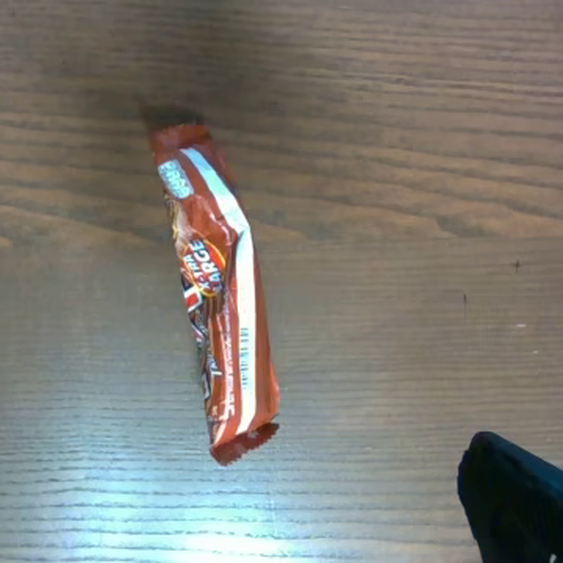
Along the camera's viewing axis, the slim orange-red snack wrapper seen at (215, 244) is 25.9 cm out.
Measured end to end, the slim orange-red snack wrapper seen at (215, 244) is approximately 18.6 cm.
